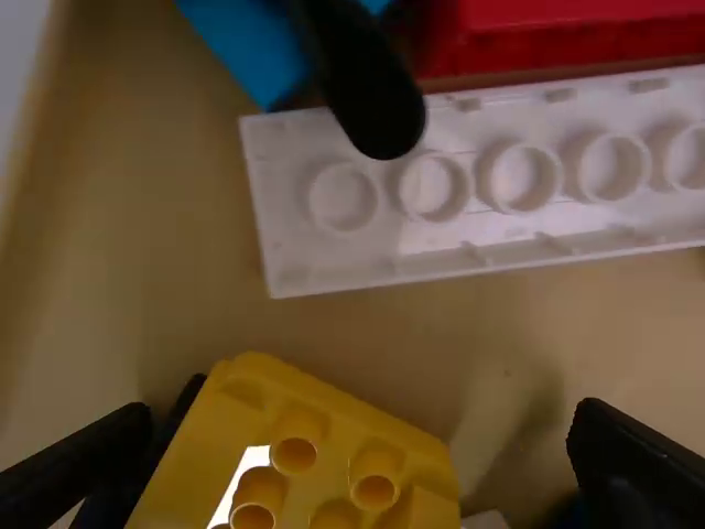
From the camera, how far is the spot at pixel 175,82? A rough figure will do.
Answer: 80 mm or so.
If I drew a straight line from the spot at pixel 175,82 to the spot at pixel 423,371, how long would it be? A rough figure will do.
Answer: Roughly 79 mm in a straight line.
The spot at pixel 89,94 — depth? A rough figure will do.
Answer: About 79 mm from the camera.
Which object, the spot at pixel 423,371 or the spot at pixel 610,41, has more distance to the camera?
Answer: The spot at pixel 423,371 is further away.
The spot at pixel 602,29 is how far from the camera? A rough figure will do.
Answer: Depth: 59 mm.
What distance separates the spot at pixel 508,432 from the camera? A rough figure will do.
Answer: It's roughly 104 mm from the lens.
Estimate the true distance between the spot at pixel 89,94 and the spot at pixel 508,432. A rough figure will do.
Answer: About 115 mm.
For this image, is the spot at pixel 618,334 less than 66 mm away from the camera? True or false?
Answer: False
